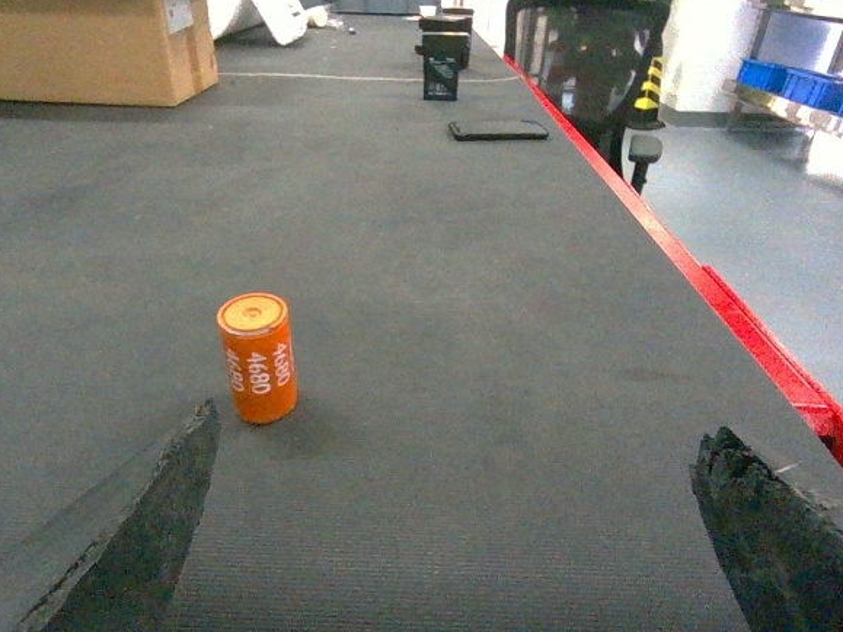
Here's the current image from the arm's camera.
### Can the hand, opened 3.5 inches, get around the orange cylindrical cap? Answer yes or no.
Yes.

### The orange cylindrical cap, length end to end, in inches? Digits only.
4

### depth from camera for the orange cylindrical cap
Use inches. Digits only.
15

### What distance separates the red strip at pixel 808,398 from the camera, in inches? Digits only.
17

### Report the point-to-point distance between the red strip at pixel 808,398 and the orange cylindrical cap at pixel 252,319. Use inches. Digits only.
16

